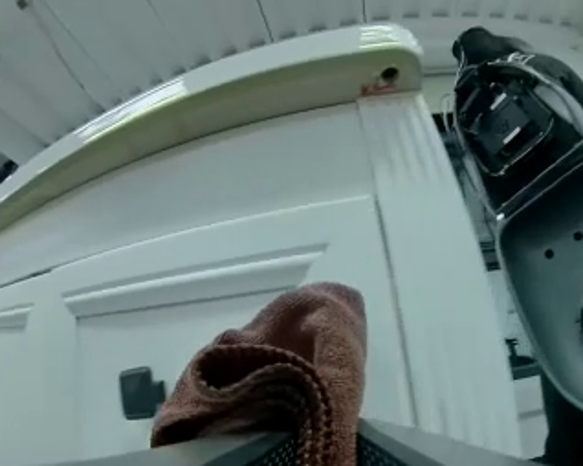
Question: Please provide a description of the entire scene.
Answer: A folded cloth is held at the bottom of the view, in front of a white cabinet with panelled doors and a dark square knob. The cabinet has a thick top edge and a grooved vertical strip at its corner. To the right is a black and grey device with exposed components, and a pale ribbed surface is visible in the background.

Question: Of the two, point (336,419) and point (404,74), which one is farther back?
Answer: point (404,74)

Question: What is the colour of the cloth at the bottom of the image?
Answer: Reddish brown

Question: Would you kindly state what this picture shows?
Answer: The picture shows a gripper holding a piece of textile in front of a white panelled cabinet, with dark equipment on the right.

